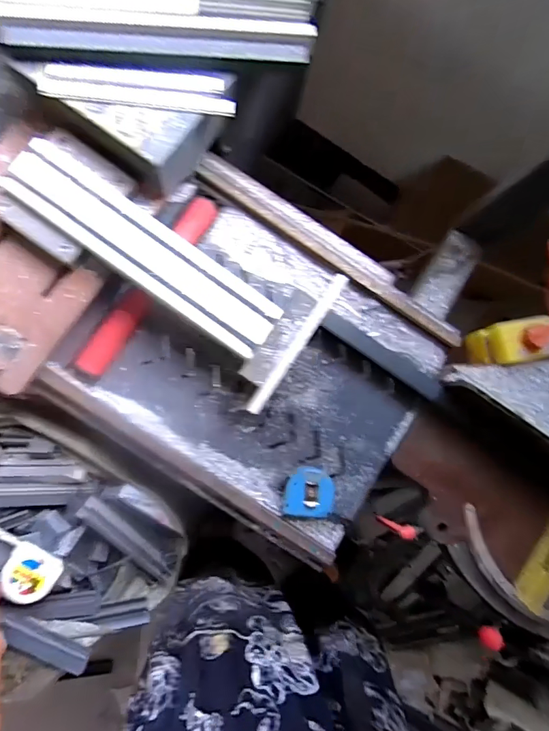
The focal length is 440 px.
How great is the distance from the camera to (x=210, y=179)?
0.638 meters

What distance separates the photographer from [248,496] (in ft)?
2.001

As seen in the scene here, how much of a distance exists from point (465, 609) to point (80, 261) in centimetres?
130.6

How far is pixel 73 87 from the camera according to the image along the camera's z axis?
0.539 metres

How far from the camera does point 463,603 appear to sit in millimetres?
1216

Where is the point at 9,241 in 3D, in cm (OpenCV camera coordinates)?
(-34.3, -16.0, 57.2)

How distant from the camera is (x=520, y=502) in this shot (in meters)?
0.652

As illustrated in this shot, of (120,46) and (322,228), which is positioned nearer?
(120,46)

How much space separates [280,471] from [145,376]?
0.234 m

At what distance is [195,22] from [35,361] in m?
0.470

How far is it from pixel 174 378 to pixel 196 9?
0.465 metres

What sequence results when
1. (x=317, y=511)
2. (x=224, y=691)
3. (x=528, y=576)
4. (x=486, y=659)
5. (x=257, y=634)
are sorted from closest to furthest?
(x=224, y=691) < (x=257, y=634) < (x=317, y=511) < (x=528, y=576) < (x=486, y=659)

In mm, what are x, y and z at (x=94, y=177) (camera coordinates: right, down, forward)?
(-231, -241, 565)

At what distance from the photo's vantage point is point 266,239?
2.158 feet

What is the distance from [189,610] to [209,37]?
709 millimetres

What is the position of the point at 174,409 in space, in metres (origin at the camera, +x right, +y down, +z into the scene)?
(-0.140, 0.061, 0.616)

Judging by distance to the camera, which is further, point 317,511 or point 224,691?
point 317,511

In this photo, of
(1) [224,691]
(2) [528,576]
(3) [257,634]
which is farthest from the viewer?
(2) [528,576]

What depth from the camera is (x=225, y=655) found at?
0.451 metres

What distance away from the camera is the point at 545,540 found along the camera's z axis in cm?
66.0

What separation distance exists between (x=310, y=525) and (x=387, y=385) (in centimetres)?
23.2

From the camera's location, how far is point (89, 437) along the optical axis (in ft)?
2.219

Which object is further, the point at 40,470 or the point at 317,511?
the point at 40,470
